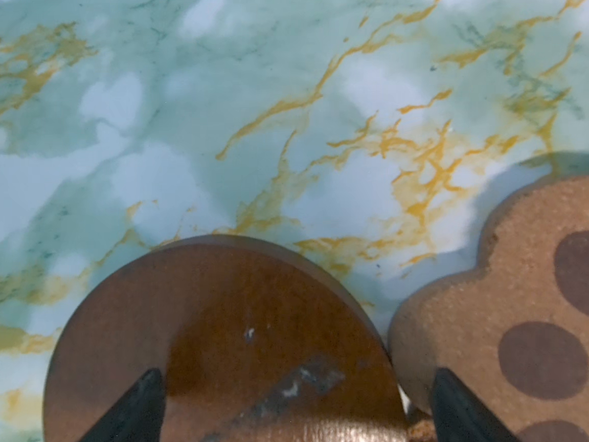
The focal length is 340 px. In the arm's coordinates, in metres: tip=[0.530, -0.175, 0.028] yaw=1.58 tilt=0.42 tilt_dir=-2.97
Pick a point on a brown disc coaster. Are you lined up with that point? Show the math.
Brown disc coaster: at (250, 318)
Where the gripper would land: (290, 383)
Error right in the picture ≈ -0.012 m
Error up in the picture ≈ 0.017 m
Picture right, in the arm's axes = (cos(yaw), sin(yaw)) = (cos(1.58), sin(1.58)) = (-0.009, 1.000)
Picture up, in the arm's axes = (-sin(yaw), cos(yaw)) = (-1.000, -0.009)
Move = error right × picture right + error up × picture up = -0.012 × (-0.009, 1.000) + 0.017 × (-1.000, -0.009) = (-0.017, -0.012) m
Goal = tip + move = (0.530, -0.175) + (-0.017, -0.012) = (0.513, -0.187) m
Distance to move = √((-0.017)² + (-0.012)²) = 0.021 m
Lined up (within 0.02 m)? 0.021 ≥ 0.02, so no
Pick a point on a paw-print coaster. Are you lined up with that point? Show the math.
Paw-print coaster: at (579, 329)
Where the gripper would land: (290, 383)
Error right in the picture ≈ 0.078 m
Error up in the picture ≈ 0.014 m
Picture right, in the arm's axes = (cos(yaw), sin(yaw)) = (cos(1.58), sin(1.58)) = (-0.009, 1.000)
Picture up, in the arm's axes = (-sin(yaw), cos(yaw)) = (-1.000, -0.009)
Move = error right × picture right + error up × picture up = 0.078 × (-0.009, 1.000) + 0.014 × (-1.000, -0.009) = (-0.015, 0.078) m
Goal = tip + move = (0.530, -0.175) + (-0.015, 0.078) = (0.515, -0.097) m
Distance to move = √((-0.015)² + 0.078²) = 0.079 m
Lined up (within 0.02 m)? 0.079 ≥ 0.02, so no
